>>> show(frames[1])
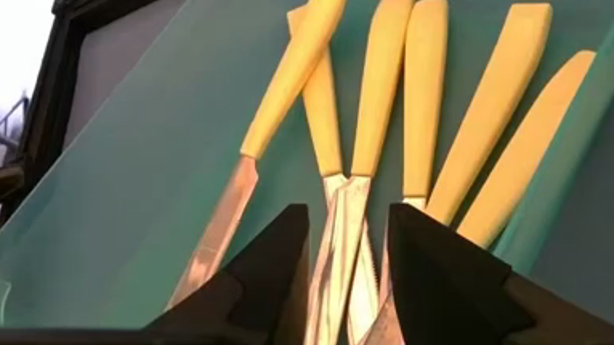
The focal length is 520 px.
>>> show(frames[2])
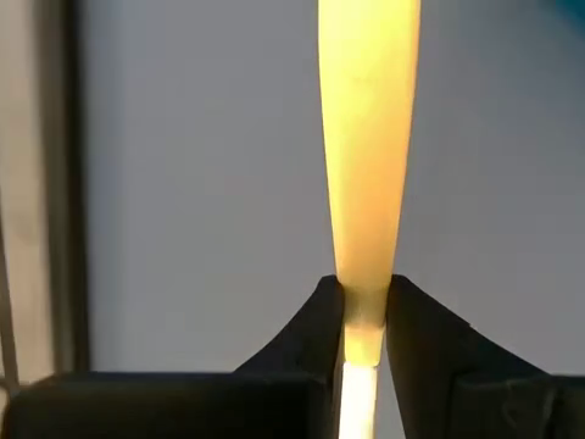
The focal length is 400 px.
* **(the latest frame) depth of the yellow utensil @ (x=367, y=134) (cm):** 6.9
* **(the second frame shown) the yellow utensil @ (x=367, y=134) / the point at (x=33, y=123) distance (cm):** 25.4
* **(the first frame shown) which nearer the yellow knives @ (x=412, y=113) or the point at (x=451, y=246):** point at (x=451, y=246)
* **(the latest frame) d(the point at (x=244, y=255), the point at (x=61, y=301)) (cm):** 14.4
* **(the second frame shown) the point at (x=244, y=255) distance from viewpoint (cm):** 24.6
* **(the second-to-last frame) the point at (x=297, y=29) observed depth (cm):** 26.5
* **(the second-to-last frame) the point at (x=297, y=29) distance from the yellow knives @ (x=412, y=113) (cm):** 8.0
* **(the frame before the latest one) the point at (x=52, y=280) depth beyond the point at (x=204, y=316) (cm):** 17.1
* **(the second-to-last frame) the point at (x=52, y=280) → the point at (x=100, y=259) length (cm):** 2.3
